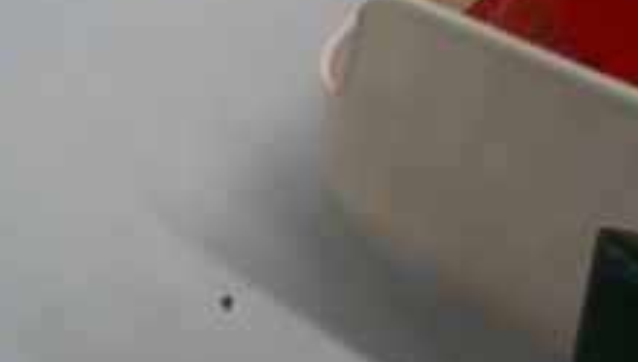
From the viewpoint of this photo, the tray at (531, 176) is 14.5 cm away.
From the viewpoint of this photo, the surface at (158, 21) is 26.2 cm away.
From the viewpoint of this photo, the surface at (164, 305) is 18.4 cm away.
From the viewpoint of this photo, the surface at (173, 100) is 23.5 cm away.
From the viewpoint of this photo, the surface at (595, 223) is 14.4 cm away.
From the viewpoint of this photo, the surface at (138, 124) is 22.6 cm away.
